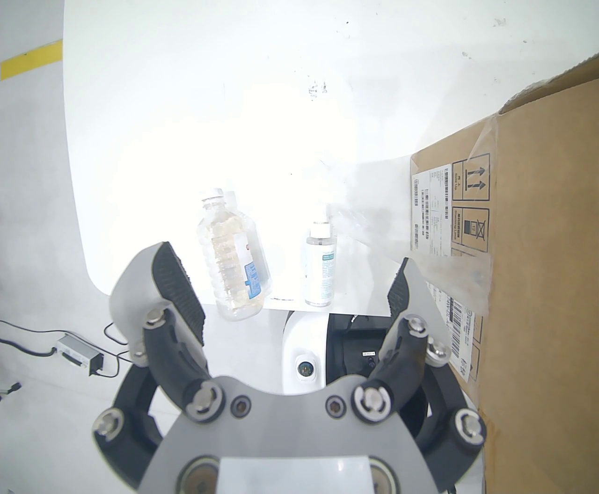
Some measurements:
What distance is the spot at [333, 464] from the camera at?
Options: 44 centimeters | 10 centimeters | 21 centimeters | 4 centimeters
4 centimeters
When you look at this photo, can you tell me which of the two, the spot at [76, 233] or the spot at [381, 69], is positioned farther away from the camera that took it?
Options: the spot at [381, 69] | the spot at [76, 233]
the spot at [76, 233]
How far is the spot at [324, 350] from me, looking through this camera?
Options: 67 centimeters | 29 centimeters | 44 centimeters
67 centimeters
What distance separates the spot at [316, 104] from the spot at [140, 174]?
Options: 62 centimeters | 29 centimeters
29 centimeters
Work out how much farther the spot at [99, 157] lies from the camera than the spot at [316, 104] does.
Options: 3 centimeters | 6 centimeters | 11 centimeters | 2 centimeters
6 centimeters
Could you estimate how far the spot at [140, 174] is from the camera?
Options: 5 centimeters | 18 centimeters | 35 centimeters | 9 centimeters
35 centimeters
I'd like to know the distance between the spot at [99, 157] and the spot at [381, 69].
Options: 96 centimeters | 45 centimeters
45 centimeters
